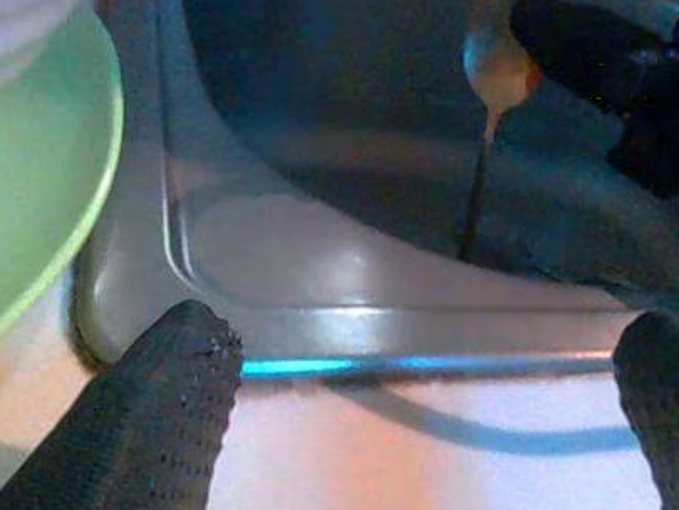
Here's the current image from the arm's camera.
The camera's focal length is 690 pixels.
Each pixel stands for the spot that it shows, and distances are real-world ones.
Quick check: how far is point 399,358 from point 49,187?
As the crow flies, point 399,358 to point 49,187 is 87 mm.
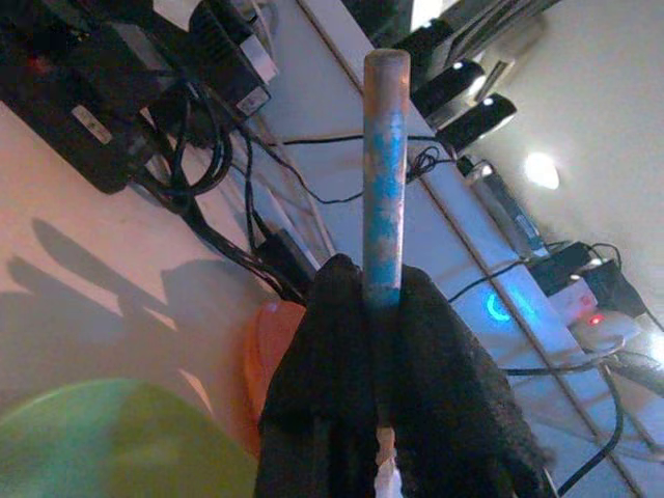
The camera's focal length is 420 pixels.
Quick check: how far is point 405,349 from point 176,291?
As the crow flies, point 405,349 to point 176,291 is 227 mm.
